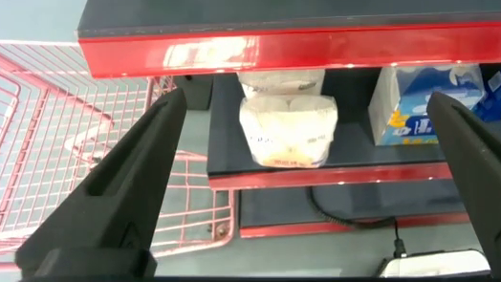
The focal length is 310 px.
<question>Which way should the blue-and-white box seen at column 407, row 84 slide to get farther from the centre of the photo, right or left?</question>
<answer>right</answer>
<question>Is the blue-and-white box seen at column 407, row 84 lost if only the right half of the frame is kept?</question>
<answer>no</answer>
